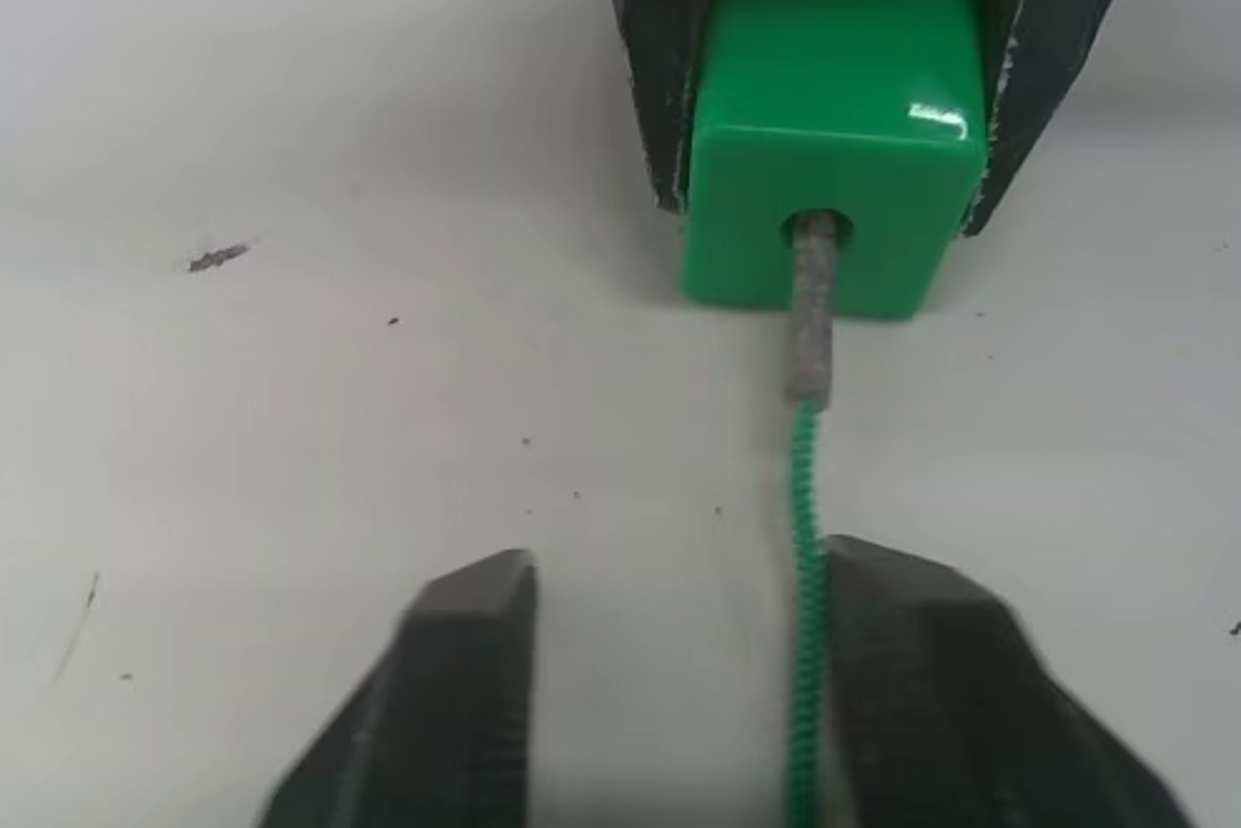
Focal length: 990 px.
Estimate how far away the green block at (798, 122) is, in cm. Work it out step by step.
Real size: about 2.7 cm
Opposite edges: (694, 115), (984, 137)
Size in the image = sqrt((984 - 694)^2 + (137 - 115)^2) = 291 px
Depth = focal length * real size / size in the image = 990 * 2.7 / 291 = 9.2 cm
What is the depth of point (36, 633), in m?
0.100
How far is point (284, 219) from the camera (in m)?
0.125
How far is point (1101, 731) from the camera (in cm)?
6.8
